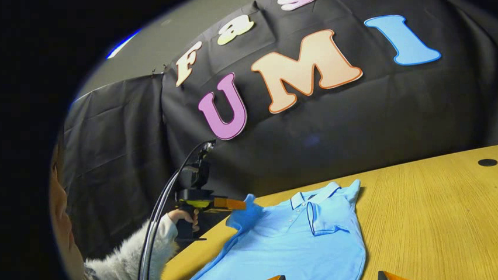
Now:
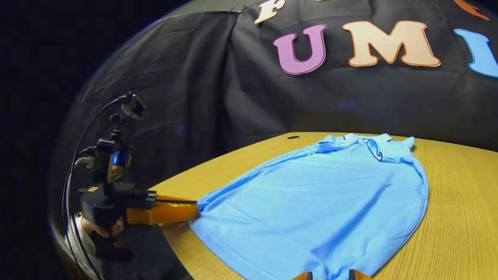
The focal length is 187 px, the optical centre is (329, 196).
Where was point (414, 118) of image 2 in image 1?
[359, 149]
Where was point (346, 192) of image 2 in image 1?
out of view
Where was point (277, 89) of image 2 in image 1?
[220, 159]
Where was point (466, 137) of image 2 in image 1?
[426, 148]
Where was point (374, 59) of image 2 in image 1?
[293, 97]
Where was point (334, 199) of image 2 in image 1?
out of view
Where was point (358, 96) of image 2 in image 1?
[294, 145]
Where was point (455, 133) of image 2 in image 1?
[411, 148]
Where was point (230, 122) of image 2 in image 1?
hidden
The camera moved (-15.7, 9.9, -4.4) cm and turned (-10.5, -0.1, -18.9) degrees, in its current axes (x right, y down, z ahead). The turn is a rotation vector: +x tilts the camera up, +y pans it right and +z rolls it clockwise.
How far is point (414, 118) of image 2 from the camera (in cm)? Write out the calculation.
In image 1: (359, 149)
Lens distortion: too large to triangulate
Depth ≈ 62.3 cm
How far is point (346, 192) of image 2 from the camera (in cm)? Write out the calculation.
In image 1: out of view, so can't triangulate
Depth ≈ 28.9 cm
